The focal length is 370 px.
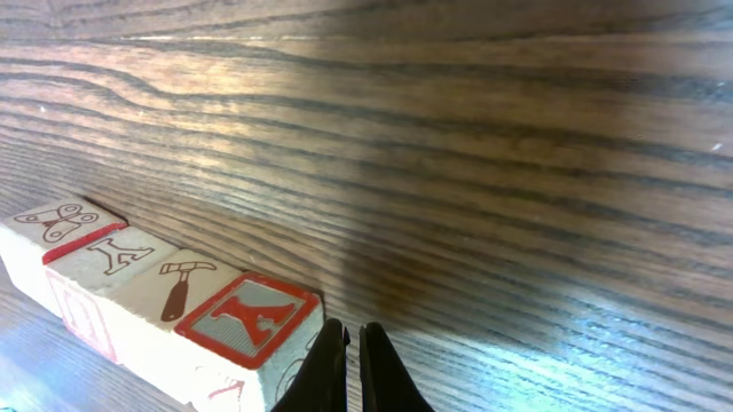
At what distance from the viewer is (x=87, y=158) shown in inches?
5.47

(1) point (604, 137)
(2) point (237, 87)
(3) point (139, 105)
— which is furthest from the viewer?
(3) point (139, 105)

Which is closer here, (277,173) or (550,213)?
(550,213)

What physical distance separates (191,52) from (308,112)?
0.121 feet

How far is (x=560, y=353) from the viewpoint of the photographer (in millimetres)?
80

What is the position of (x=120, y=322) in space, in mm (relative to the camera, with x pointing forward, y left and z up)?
(107, 70, -34)

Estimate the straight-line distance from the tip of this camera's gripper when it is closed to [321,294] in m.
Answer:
0.02

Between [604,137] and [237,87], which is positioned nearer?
[604,137]

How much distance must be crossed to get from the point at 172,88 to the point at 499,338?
10.7 centimetres

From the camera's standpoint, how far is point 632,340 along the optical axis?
0.234 ft

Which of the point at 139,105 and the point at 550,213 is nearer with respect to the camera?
the point at 550,213

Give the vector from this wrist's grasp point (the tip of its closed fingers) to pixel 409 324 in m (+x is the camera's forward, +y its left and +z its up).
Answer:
(0.002, -0.012, 0.003)

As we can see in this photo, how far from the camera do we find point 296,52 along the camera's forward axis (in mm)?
80

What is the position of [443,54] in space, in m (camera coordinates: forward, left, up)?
(0.067, -0.015, 0.027)

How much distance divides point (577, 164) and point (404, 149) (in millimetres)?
32

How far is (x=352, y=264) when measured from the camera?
0.10 metres

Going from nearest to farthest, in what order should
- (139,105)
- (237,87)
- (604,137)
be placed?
(604,137), (237,87), (139,105)

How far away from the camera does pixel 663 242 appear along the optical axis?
62 mm

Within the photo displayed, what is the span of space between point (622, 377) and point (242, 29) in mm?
111

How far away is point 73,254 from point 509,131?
0.459ft

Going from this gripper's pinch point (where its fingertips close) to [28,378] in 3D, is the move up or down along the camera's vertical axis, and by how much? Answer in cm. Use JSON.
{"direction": "down", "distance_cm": 13.0}

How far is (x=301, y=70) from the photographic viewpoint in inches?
3.21

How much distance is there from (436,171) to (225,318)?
0.07m

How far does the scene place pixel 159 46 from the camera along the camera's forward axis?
9.9 cm

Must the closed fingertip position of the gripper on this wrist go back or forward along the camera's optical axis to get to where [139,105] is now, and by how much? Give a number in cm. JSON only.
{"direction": "forward", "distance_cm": 1.7}

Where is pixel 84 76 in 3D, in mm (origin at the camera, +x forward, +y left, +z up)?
(119, 91, 42)

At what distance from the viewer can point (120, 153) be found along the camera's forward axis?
127 mm
